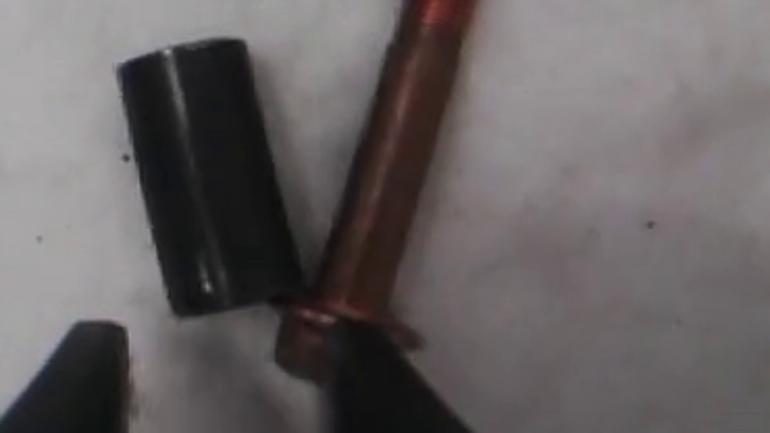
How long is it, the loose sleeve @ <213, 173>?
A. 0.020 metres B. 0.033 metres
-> B
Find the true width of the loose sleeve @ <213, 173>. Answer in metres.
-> 0.017 metres
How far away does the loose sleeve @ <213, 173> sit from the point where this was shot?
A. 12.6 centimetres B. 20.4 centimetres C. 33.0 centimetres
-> A
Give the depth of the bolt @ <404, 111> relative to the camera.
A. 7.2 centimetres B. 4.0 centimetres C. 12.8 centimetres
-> C
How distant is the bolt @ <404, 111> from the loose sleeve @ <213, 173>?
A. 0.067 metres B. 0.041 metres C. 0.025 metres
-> C
